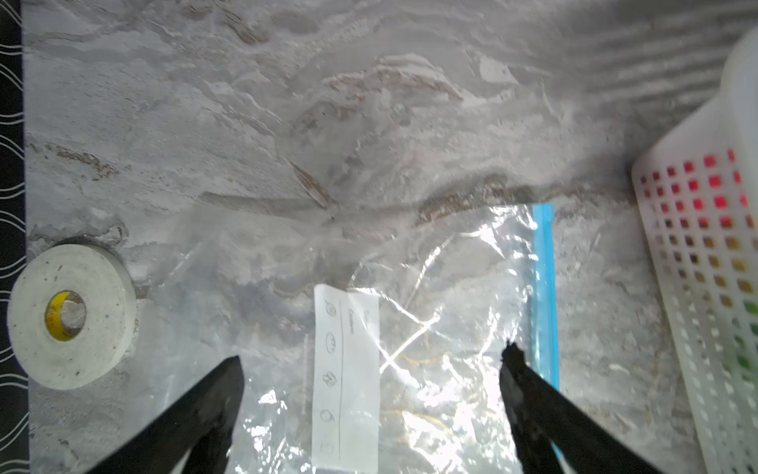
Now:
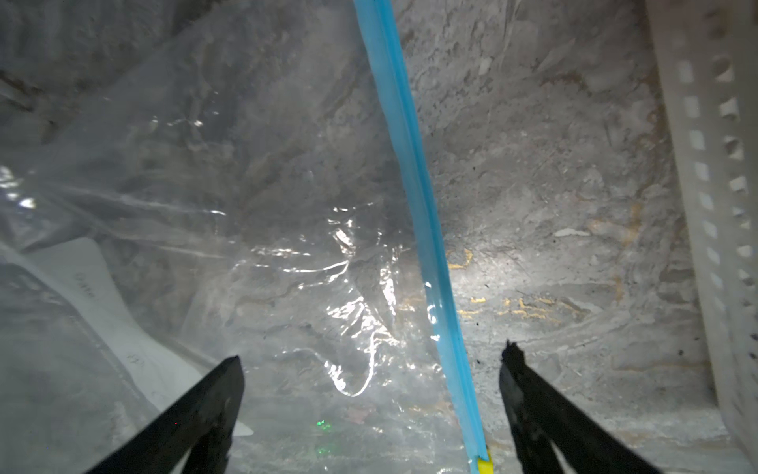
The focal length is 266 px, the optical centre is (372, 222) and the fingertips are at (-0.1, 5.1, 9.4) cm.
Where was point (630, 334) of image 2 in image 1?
[657, 454]
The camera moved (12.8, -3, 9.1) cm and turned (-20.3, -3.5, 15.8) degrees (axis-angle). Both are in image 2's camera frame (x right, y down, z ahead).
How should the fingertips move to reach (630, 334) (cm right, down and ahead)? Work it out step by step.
Match in image 1: (657, 454)
Lens distortion: small, but non-square pixels can throw off triangulation
Depth by eye ≈ 13.2 cm
Right of the camera ≈ 12.8 cm
Down from the camera ≈ 5.3 cm
From the fingertips = (right, down, depth) - fingertips = (12.8, 5.3, 13.2) - (-0.1, 5.1, 9.4) = (12.9, 0.2, 3.8) cm
Would closing now pinch that exact spot? no
